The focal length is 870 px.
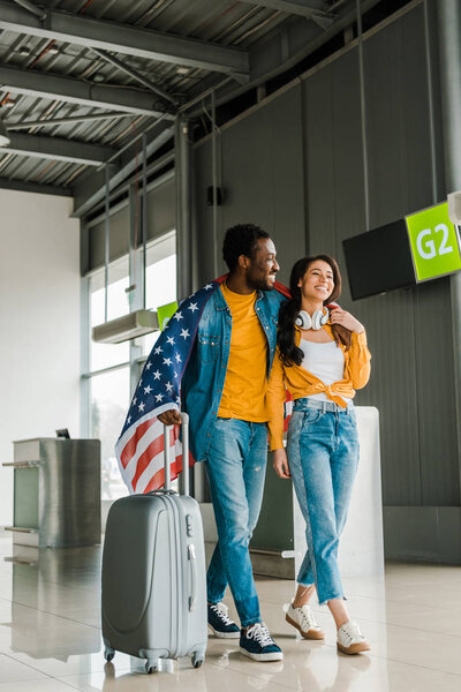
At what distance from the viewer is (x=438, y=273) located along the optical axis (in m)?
6.41

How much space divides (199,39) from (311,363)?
695 centimetres

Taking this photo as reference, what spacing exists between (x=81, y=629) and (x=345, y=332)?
5.59 ft

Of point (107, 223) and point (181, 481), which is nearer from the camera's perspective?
point (181, 481)

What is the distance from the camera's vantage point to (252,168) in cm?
973

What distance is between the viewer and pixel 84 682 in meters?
2.65

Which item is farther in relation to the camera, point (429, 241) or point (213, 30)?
point (213, 30)

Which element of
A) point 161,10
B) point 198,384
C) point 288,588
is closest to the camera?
point 198,384

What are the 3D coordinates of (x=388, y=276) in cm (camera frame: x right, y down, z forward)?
(124, -55, 685)

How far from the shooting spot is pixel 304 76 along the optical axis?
8766mm

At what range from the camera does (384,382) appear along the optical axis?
7.46 meters

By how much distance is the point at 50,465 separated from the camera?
9.05 m

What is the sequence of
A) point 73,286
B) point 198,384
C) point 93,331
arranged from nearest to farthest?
point 198,384 < point 93,331 < point 73,286

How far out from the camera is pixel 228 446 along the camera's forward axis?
309 cm

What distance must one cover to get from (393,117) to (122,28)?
3.05 m

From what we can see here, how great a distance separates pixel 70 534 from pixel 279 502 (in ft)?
12.5

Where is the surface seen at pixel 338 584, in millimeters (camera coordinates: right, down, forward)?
(372, 821, 3012)

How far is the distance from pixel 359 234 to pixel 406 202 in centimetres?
47

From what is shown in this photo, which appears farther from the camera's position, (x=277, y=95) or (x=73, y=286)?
(x=73, y=286)

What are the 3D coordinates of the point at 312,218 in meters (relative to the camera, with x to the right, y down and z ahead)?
(0.81, -1.26, 8.62)

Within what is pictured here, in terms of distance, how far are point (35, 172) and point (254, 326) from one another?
11151mm

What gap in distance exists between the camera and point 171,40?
9.02m

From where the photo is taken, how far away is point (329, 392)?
10.3 ft
